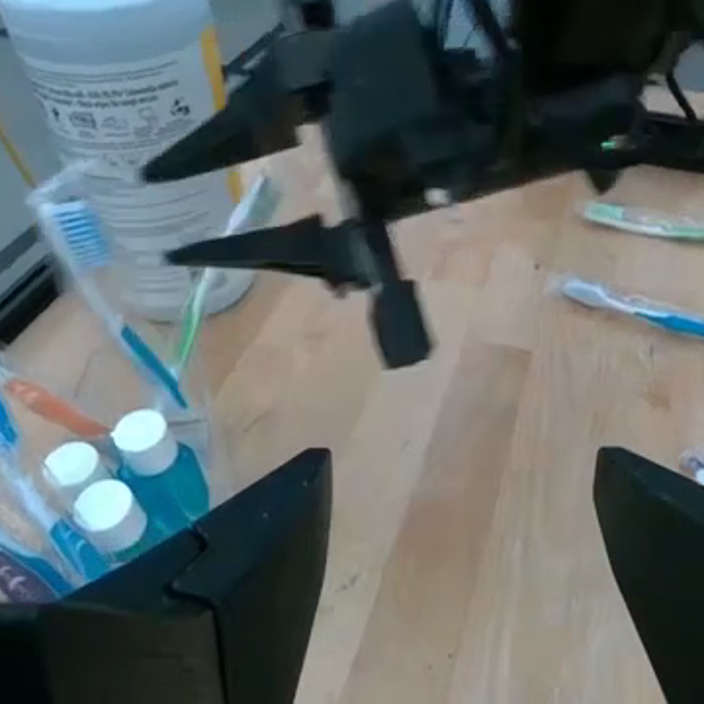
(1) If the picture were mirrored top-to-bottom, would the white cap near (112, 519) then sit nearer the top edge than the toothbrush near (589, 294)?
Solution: yes
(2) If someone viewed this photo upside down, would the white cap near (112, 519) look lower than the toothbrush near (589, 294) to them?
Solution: no
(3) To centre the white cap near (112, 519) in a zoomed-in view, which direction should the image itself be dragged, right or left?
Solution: right
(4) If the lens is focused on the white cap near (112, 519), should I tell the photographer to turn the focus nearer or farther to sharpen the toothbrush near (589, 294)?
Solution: farther
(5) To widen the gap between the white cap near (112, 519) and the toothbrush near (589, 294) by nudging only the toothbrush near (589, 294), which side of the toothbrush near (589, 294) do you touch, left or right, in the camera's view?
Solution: left
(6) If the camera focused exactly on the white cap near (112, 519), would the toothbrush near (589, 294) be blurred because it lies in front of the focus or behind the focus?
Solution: behind the focus
